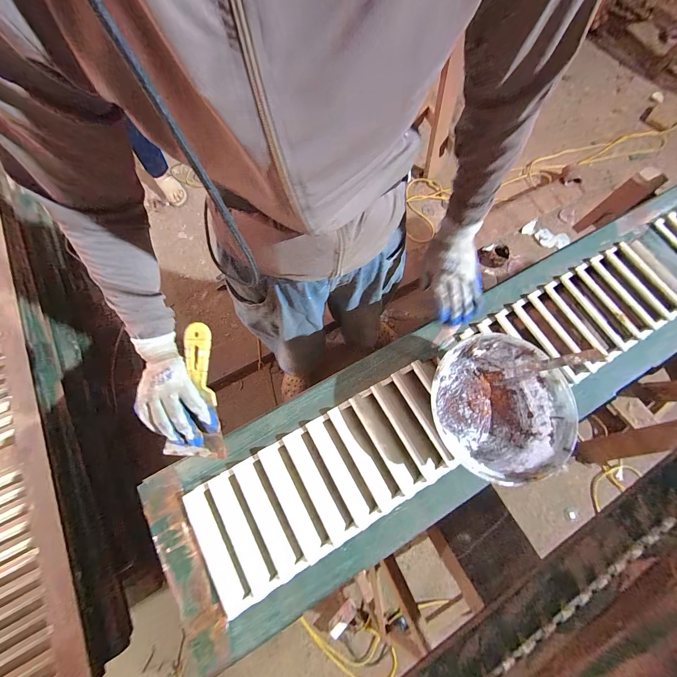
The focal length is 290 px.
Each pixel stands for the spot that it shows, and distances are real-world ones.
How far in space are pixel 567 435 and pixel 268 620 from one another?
0.494 meters

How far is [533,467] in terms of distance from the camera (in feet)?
1.324

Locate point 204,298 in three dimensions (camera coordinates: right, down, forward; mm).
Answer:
(-635, -188, 1356)

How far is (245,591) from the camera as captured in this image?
0.407 metres

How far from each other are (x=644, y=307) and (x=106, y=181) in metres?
0.872

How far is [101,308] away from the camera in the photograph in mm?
1298

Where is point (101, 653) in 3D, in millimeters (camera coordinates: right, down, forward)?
(-526, 699, 637)

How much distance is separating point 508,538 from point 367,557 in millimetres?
283

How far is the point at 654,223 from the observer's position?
1.990ft

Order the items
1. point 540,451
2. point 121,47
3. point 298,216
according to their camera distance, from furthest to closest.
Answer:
point 540,451, point 298,216, point 121,47

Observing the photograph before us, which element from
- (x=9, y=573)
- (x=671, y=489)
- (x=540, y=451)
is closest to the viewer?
(x=540, y=451)

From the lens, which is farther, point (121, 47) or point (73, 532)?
point (73, 532)

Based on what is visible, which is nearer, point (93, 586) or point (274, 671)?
point (93, 586)

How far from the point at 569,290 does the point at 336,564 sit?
2.091 ft

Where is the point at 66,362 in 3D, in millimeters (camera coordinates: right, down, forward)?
(-978, 85, 1031)

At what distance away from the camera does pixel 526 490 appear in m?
1.168

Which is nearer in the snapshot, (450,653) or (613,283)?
(450,653)

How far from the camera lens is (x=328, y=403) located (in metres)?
0.485

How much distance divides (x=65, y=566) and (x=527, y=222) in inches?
79.21

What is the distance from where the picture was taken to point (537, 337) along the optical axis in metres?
0.534

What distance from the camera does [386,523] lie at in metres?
0.438

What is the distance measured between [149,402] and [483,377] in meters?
0.518

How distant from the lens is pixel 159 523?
42.5cm
